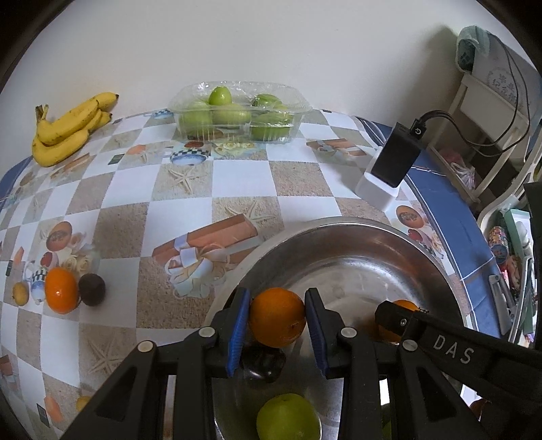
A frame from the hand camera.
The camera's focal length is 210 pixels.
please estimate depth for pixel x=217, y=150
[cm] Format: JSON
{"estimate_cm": 24.1}
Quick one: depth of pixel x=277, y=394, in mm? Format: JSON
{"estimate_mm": 114}
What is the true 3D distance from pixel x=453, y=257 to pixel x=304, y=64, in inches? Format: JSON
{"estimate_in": 16.2}
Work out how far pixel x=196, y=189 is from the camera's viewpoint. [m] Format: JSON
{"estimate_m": 0.200}
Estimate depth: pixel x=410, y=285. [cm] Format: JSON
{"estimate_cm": 17.1}
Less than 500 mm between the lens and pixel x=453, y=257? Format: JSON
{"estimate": true}
